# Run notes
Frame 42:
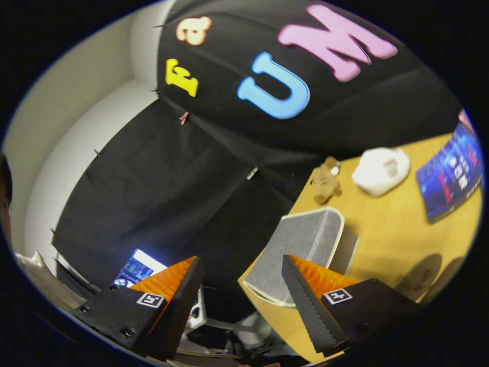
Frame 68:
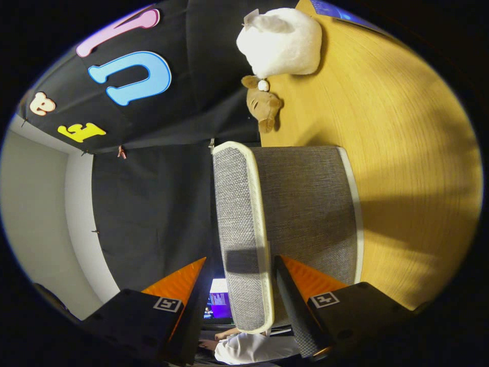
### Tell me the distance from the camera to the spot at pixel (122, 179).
41.7 inches

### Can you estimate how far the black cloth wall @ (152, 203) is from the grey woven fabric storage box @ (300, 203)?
44.7 inches

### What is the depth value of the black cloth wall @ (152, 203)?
41.0 inches

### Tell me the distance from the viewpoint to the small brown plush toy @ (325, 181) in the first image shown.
25.7 inches

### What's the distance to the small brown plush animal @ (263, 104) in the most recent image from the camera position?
15.8 inches

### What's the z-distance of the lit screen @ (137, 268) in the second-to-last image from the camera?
29.7 inches

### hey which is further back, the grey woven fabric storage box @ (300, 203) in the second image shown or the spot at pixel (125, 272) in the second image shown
the spot at pixel (125, 272) in the second image shown

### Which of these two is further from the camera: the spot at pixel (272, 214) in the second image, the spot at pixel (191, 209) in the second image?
the spot at pixel (191, 209) in the second image

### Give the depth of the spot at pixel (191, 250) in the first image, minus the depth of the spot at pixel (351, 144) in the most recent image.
33.2 inches

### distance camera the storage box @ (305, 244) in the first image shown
13.2 inches

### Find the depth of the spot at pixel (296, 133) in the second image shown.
13.8 inches

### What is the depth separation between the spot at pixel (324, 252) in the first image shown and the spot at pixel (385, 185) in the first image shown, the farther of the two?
2.4 inches

